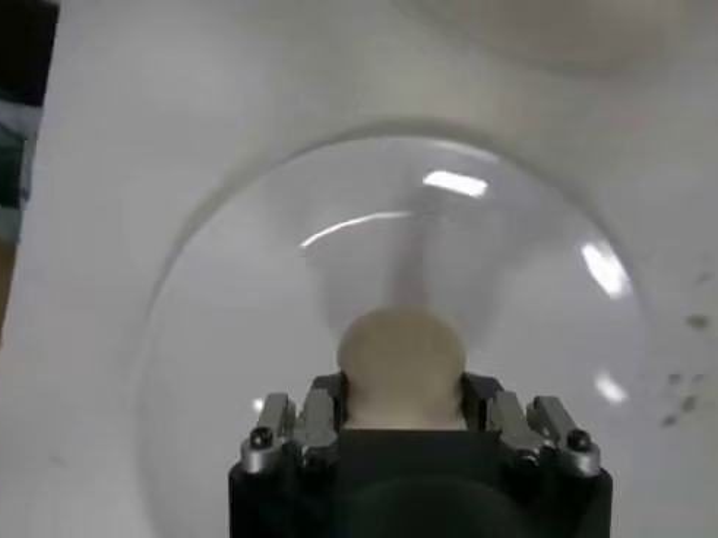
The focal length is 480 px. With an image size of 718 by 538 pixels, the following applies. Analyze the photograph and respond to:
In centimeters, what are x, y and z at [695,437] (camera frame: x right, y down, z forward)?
(23.2, 11.7, 31.6)

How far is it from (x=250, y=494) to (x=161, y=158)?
23.6 centimetres

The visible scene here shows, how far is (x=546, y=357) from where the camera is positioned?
310 millimetres

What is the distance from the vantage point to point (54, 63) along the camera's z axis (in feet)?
1.005

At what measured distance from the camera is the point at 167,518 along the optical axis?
0.291 meters

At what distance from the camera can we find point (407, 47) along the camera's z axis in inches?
12.49

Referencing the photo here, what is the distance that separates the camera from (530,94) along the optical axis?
320mm

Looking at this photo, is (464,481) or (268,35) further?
(268,35)

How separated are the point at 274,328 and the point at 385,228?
0.093m

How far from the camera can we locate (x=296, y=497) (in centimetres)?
13.3

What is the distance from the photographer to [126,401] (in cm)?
29.6

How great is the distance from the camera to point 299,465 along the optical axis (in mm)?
145

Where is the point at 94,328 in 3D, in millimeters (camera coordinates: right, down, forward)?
(-161, 36, 299)

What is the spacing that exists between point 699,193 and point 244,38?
1.076 feet

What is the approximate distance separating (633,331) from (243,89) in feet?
0.983

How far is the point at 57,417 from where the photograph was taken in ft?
0.967

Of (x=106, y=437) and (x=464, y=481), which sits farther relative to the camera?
(x=106, y=437)

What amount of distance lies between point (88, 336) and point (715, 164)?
0.434m

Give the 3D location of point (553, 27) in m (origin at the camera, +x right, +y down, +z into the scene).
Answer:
(0.134, -0.167, 0.323)

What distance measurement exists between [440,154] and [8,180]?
843 millimetres
